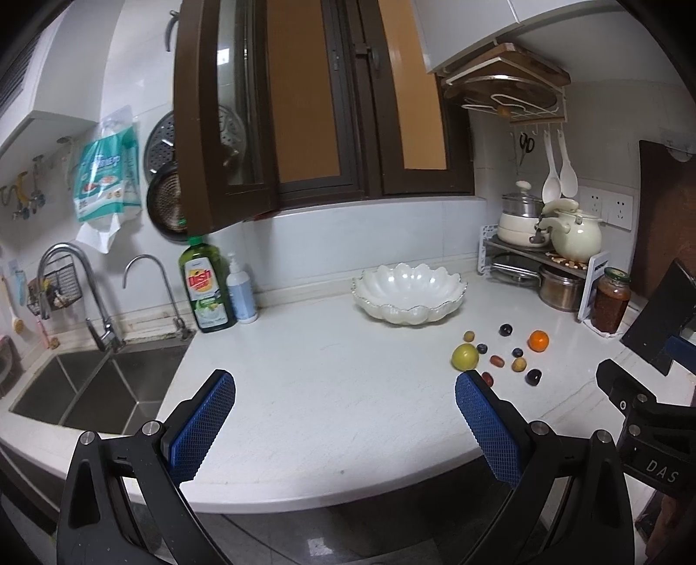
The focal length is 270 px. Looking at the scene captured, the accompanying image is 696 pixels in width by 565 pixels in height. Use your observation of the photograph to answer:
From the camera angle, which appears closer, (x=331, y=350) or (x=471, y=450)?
(x=471, y=450)

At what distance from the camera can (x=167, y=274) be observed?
65.3cm

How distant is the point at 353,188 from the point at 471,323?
55.3 cm

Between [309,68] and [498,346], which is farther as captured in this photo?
[309,68]

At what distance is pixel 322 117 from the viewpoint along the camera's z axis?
28.47 inches

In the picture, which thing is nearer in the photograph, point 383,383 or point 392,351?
point 383,383

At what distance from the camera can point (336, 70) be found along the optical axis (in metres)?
0.65

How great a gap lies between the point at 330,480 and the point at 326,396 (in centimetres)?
15.6

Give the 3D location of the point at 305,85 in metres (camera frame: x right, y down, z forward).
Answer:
(-0.129, -0.680, 0.666)

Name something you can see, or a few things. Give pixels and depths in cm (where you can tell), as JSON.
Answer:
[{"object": "white scalloped bowl", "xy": [409, 294], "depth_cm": 71.7}, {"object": "green apple", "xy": [464, 357], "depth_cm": 40.8}, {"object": "open window sash", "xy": [226, 117]}, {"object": "sink", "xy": [100, 387]}, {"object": "pump bottle", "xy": [240, 291], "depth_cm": 63.0}, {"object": "dish soap bottle", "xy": [205, 285], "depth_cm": 58.9}]

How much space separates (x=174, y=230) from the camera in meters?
0.59

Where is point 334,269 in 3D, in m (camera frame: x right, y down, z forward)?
(-0.031, -0.073, 0.769)

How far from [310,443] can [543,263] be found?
0.72 meters

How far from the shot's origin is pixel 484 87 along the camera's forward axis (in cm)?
43.3

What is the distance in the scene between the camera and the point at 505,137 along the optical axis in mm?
648

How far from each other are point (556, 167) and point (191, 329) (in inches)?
44.74

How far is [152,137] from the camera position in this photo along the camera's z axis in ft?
1.62

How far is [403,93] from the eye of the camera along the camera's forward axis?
2.190 ft
